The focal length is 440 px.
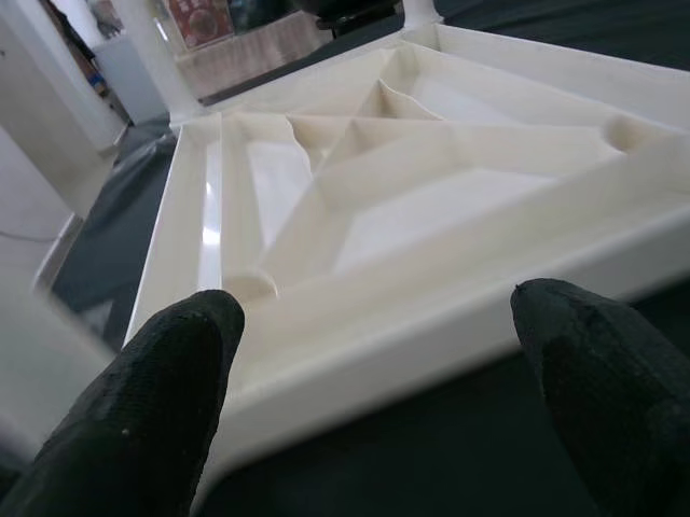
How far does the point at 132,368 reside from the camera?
6.7cm

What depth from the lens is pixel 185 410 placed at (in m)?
0.071

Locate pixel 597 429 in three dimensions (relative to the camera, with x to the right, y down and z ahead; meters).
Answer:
(0.040, 0.027, 0.070)

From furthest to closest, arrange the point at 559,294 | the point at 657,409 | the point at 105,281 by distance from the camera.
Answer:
the point at 105,281, the point at 559,294, the point at 657,409

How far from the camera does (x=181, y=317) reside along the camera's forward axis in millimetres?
80

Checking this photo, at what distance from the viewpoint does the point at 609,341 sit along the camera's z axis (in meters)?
0.068

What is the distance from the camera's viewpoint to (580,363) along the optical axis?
73mm

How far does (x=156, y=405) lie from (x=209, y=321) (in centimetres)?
2.1

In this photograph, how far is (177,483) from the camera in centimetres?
6.7

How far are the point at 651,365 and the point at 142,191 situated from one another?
0.509m

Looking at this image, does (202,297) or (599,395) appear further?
(202,297)

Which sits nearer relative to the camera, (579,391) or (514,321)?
(579,391)

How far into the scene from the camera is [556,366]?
3.15 inches

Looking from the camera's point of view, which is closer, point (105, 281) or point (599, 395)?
point (599, 395)

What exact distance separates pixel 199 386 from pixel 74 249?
0.439 meters

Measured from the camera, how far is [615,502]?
0.219 feet

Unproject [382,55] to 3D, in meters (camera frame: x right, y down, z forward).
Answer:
(0.032, -0.185, 0.400)

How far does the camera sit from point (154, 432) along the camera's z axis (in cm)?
6.3

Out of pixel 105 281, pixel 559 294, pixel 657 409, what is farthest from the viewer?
pixel 105 281

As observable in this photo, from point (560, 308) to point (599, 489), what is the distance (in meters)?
0.030

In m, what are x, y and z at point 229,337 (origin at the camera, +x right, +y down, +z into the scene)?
(-0.024, 0.016, 0.090)

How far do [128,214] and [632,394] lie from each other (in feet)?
1.581
